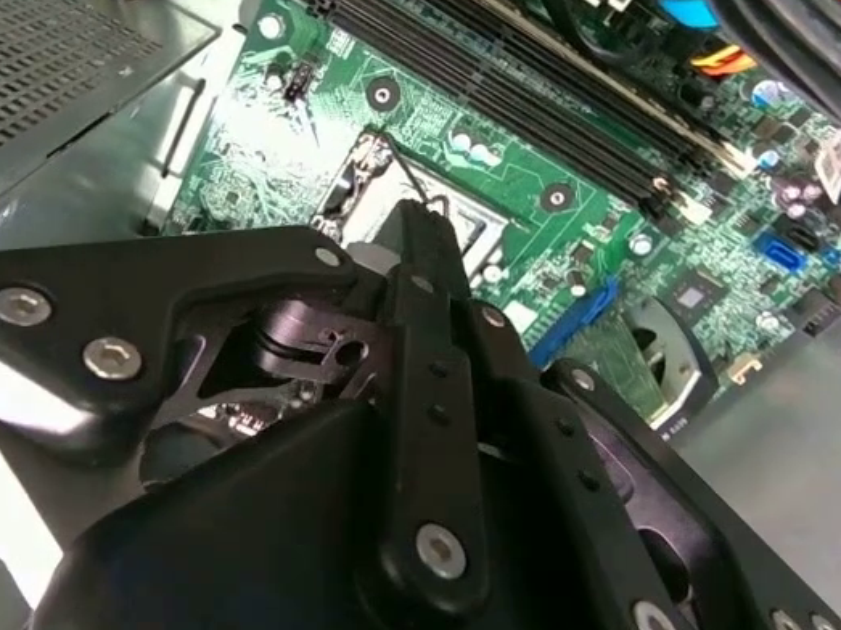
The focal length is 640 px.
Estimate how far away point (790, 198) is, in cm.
21.6
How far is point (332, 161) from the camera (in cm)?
23.5
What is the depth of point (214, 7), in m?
0.218
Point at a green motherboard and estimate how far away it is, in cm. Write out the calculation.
Location: (558, 230)
Edge pixels: (236, 66), (808, 290)
Size in the image = √((808 - 236)² + (290 - 66)²) = 614 px
Real size ≈ 23.3 cm
Distance = focal length · real size / size in the image = 640 · 23.3 / 614 = 24.3 cm
